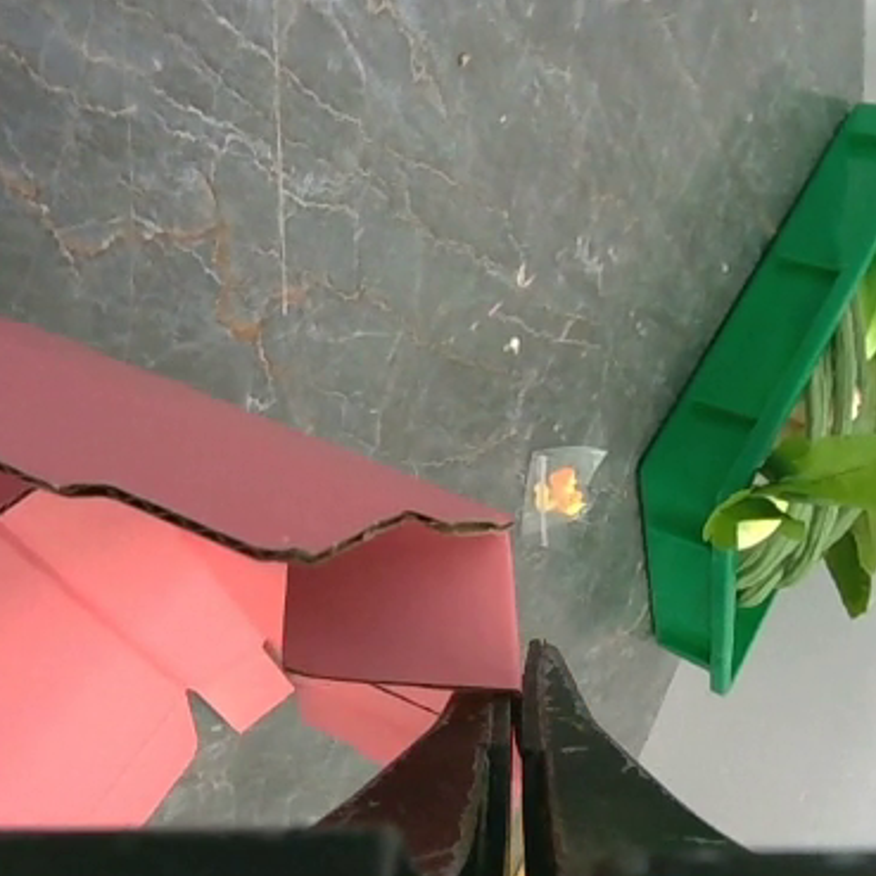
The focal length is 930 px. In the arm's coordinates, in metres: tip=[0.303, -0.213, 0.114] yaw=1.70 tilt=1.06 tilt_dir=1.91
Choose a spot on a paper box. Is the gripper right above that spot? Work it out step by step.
Paper box: pixel (1, 597)
Where the gripper would land: (83, 495)
Error right in the picture ≈ -0.023 m
Error up in the picture ≈ -0.011 m
Picture right, in the arm's axes = (cos(yaw), sin(yaw)) = (cos(1.70), sin(1.70)) = (-0.129, 0.992)
Picture up, in the arm's axes = (-sin(yaw), cos(yaw)) = (-0.992, -0.129)
Move = error right × picture right + error up × picture up = -0.023 × (-0.129, 0.992) + (-0.011) × (-0.992, -0.129) = (0.014, -0.021) m
Target = tip + move = (0.303, -0.213) + (0.014, -0.021) = (0.317, -0.234) m
Distance to move = √(0.014² + (-0.021)²) = 0.025 m
Lined up (within 0.02 m)? 0.025 ≥ 0.02, so no
